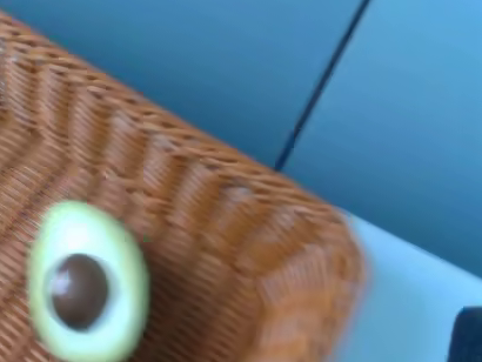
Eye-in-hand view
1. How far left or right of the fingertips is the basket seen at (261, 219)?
6.9 cm to the right
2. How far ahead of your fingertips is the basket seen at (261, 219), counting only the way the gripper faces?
24.7 cm
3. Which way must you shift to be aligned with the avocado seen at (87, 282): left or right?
Left
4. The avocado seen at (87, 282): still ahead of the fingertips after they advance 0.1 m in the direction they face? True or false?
True
